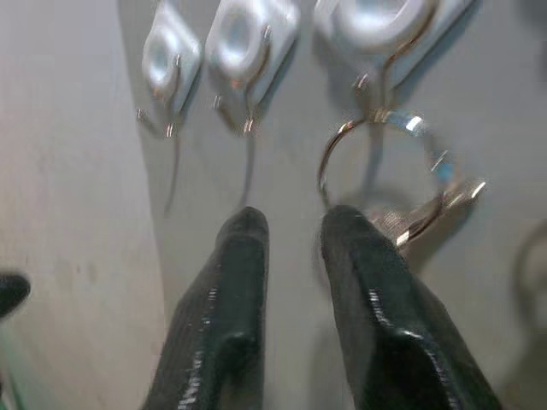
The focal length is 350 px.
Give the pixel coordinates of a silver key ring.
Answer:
(375, 158)

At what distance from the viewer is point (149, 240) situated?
0.861 feet

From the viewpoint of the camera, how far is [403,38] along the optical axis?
105 millimetres

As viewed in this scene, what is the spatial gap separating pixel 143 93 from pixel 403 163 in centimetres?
17.5

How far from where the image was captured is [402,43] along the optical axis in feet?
0.349

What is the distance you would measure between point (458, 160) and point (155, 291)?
238mm

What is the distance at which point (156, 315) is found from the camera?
0.280 metres

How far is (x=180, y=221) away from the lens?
0.226 m

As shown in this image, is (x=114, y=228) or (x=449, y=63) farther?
(x=114, y=228)

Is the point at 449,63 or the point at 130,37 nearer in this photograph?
the point at 449,63

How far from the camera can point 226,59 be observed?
15.2cm

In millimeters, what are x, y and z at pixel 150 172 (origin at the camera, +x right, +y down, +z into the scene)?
(-82, -18, 240)

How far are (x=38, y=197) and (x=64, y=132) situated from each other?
15.5cm

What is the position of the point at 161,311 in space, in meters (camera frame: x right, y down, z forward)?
(-0.085, 0.088, 0.272)

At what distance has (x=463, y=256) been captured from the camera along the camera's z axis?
0.109 meters

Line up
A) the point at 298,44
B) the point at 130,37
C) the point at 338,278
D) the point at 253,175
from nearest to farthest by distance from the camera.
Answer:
the point at 338,278 < the point at 298,44 < the point at 253,175 < the point at 130,37

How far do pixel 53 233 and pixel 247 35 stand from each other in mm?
409

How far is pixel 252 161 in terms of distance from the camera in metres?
0.168
